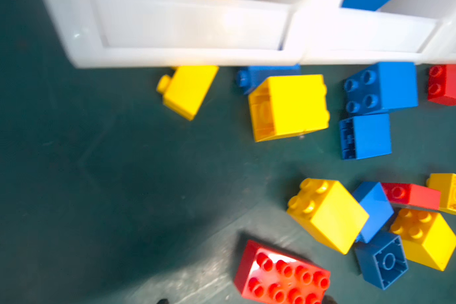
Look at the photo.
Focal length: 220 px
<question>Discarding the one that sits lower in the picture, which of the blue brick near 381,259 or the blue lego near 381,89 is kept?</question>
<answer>The blue lego.</answer>
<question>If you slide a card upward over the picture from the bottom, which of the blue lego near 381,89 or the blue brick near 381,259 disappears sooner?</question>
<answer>The blue brick.</answer>
